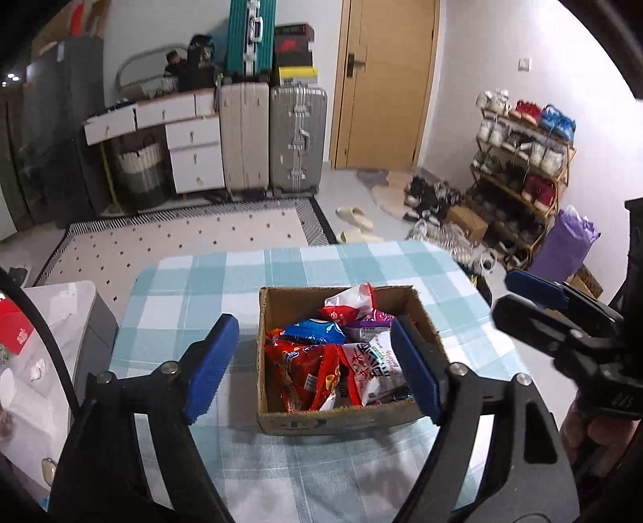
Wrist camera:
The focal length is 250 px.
[request] Gust hitting the blue checked cloth at x=173, y=300 on its centre-facing side: would it move left or right in the photo?
(A) right
(B) left
[reply] B
[request] After a vertical flip (top swapped with bottom), which half of the image would the part of the blue checked cloth at x=173, y=300 be in, right or left?
(A) left
(B) right
[reply] A
